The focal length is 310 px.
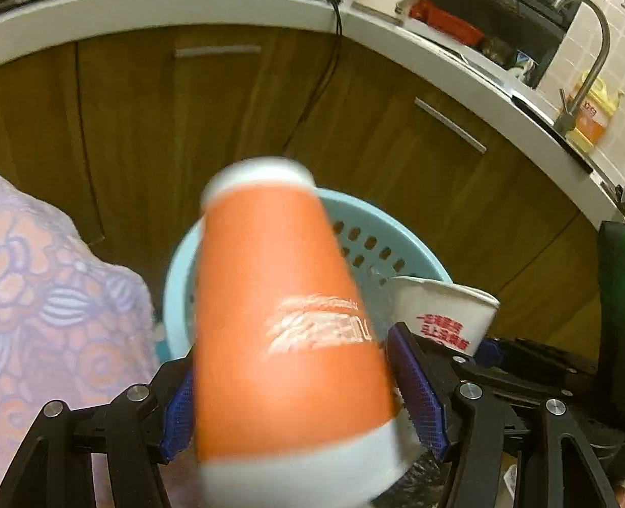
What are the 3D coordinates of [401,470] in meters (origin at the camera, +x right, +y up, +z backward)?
(0.030, -0.072, -0.082)

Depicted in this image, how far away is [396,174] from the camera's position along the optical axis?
541 mm

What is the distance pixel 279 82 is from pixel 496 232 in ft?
1.466

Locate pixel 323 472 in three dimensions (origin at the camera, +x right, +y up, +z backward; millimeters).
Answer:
(3, -59, -69)

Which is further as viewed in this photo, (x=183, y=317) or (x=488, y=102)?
(x=488, y=102)

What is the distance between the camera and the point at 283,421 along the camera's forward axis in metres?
0.074

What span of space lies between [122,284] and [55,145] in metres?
0.278

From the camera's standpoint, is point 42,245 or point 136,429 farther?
point 42,245

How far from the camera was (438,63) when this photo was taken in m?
0.381

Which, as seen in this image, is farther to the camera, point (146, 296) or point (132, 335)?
point (146, 296)

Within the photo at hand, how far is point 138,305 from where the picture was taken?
0.541 feet

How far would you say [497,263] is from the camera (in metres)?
0.464

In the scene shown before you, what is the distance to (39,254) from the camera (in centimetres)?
13.0

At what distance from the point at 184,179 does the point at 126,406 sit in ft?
1.652

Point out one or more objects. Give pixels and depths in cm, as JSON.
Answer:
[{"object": "wooden cabinets", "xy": [215, 118], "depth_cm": 45.3}]

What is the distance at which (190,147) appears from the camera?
0.461 m

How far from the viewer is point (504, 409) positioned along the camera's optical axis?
0.070 m

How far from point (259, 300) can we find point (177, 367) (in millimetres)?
36
